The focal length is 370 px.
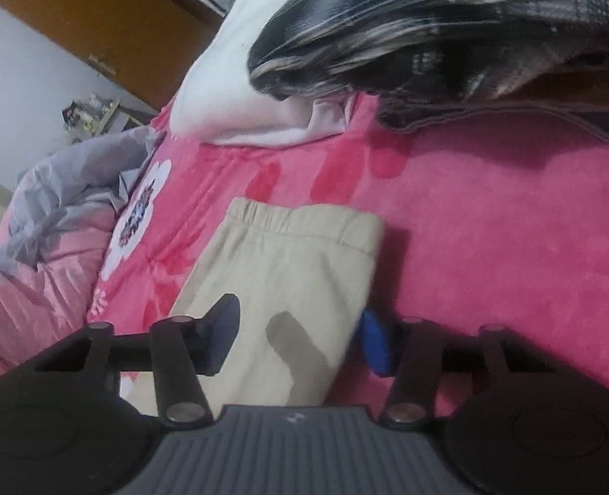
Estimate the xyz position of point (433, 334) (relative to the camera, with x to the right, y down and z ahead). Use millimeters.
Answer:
(34, 23, 92)

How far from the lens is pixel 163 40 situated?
196.1cm

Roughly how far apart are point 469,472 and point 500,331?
0.058 meters

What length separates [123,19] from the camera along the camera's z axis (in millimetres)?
1792

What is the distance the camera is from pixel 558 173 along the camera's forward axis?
99 mm

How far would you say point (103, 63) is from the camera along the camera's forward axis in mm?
1724

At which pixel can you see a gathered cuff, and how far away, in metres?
(305, 221), 0.180 metres

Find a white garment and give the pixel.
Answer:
(238,81)

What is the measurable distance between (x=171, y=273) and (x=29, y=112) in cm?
211.3

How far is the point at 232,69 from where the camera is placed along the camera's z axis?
244 millimetres

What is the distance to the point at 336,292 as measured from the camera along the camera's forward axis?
0.144 m

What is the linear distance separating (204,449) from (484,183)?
0.121m

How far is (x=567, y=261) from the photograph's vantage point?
8.8 cm

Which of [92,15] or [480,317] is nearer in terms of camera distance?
[480,317]

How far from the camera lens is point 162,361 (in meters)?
0.078

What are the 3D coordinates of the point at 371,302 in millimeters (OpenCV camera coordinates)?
(26, 22, 143)

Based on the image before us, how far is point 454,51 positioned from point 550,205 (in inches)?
2.23

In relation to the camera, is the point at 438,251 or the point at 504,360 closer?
the point at 504,360

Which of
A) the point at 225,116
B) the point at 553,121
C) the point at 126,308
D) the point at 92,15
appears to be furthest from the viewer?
the point at 92,15
